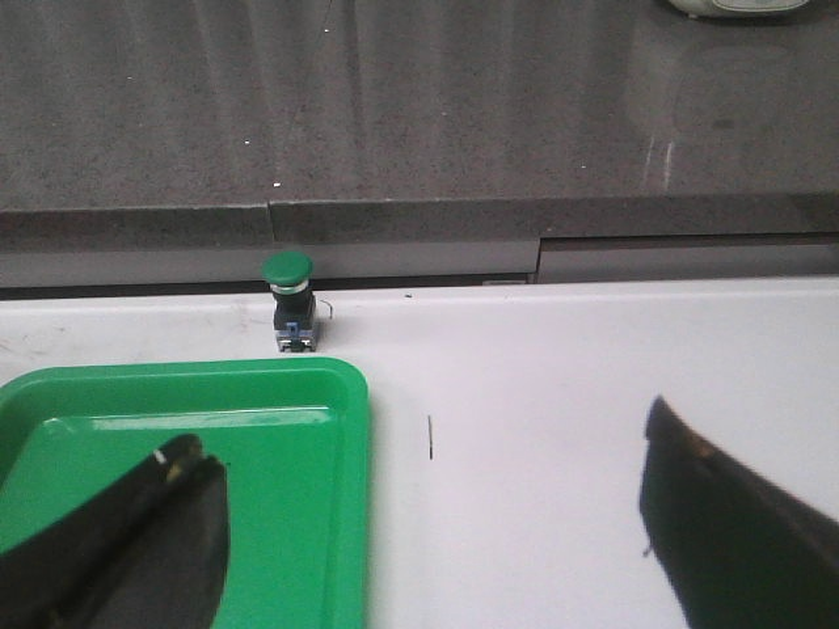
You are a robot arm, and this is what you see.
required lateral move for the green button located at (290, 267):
left
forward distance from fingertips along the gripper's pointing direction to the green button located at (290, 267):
36.1 cm
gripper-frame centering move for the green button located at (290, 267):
9.9 cm left; 7.6 cm down
